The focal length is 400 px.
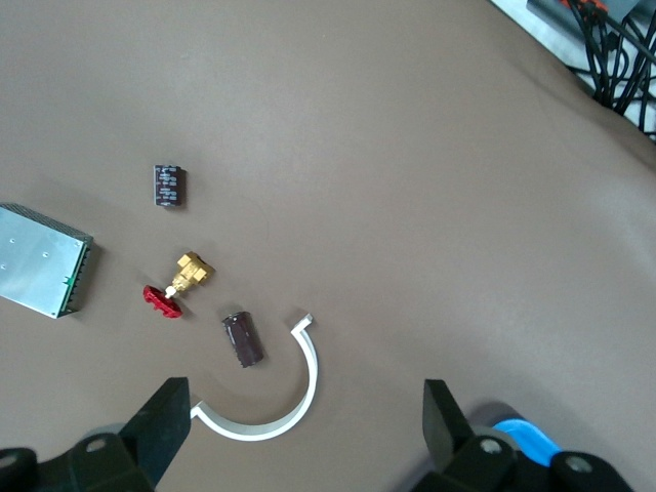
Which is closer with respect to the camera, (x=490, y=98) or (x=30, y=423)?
(x=490, y=98)

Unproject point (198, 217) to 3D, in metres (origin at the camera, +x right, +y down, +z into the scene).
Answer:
(-0.161, -0.039, 0.482)

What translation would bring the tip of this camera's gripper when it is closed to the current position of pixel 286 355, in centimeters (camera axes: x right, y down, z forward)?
(-4.5, 6.7, 32.5)

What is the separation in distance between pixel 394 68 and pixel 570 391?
443 mm

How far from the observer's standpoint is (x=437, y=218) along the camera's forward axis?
47.2 centimetres

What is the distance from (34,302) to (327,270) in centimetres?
34.2

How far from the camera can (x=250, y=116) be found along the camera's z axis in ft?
1.545

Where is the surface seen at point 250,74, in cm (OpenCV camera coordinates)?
(-9.5, -20.8, 46.7)

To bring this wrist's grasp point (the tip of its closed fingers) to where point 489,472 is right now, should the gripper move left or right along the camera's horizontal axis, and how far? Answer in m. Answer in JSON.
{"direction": "right", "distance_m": 0.048}

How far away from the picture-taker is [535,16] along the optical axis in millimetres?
451

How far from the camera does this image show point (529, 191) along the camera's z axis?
0.466 m

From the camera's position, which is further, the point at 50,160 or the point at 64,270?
the point at 50,160

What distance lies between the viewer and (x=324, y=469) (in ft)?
1.635

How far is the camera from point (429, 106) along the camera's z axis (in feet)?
1.520

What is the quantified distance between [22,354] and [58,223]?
0.578 feet

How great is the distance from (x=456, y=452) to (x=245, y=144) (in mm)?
430

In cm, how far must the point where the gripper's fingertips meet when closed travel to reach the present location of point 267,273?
32.8

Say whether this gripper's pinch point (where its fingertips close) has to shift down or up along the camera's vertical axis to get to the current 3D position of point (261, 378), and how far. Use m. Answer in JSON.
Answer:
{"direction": "down", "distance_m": 0.097}

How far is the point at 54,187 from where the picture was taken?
1.588ft

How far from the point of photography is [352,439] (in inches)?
19.47

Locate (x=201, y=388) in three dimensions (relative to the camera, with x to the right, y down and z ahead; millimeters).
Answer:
(-163, 174, 496)

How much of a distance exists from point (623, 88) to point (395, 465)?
0.524m

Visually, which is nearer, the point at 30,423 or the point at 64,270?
the point at 64,270

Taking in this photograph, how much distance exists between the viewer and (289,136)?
0.471 metres

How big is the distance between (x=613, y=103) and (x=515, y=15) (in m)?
0.153
